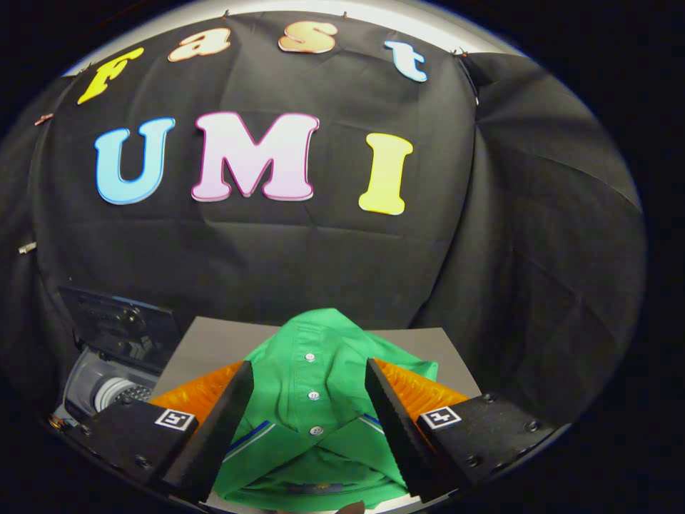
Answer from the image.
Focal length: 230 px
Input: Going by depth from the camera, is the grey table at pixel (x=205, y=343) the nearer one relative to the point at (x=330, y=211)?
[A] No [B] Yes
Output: B
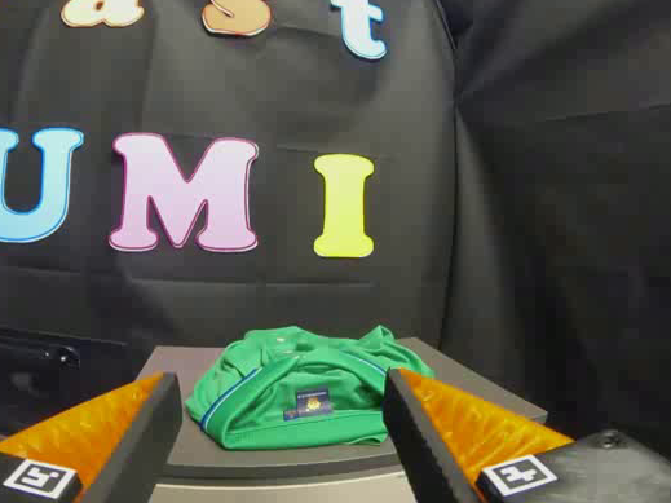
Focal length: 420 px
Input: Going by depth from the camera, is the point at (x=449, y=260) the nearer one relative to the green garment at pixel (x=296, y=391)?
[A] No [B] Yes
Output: A
